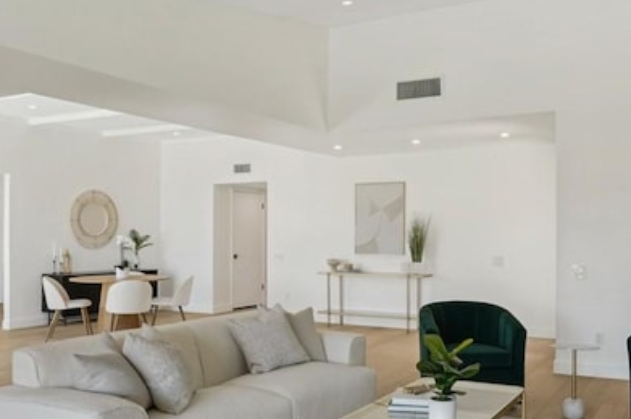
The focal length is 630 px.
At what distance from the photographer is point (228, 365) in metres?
3.87

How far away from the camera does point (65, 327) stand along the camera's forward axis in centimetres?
864

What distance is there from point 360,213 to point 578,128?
3.74m

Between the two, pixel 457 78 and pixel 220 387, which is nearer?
pixel 220 387

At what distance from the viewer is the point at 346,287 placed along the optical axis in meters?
8.76

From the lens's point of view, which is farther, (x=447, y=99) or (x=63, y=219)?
(x=63, y=219)

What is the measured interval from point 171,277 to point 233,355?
22.0 feet

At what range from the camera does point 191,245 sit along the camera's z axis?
10.4 meters

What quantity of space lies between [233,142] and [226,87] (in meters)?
4.53

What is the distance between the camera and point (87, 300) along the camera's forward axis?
27.3ft

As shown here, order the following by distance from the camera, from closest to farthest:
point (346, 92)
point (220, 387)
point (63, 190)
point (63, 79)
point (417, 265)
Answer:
point (220, 387) → point (63, 79) → point (346, 92) → point (417, 265) → point (63, 190)

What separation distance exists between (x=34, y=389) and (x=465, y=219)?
5856 millimetres

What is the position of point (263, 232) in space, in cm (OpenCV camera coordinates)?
(-88, 42, 1112)

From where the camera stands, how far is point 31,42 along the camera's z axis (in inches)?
165

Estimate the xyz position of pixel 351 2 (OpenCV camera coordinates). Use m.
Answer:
(0.33, -1.89, 5.77)

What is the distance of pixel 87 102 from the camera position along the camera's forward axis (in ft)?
17.8

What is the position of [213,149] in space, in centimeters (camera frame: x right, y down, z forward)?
(-160, -96, 1026)

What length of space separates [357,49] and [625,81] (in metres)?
2.70

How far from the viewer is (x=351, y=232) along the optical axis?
28.7 feet

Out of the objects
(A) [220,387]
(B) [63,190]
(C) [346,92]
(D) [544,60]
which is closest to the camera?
(A) [220,387]

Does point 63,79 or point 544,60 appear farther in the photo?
point 544,60

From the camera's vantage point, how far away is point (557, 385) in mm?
5028

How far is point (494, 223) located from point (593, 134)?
2.41 m
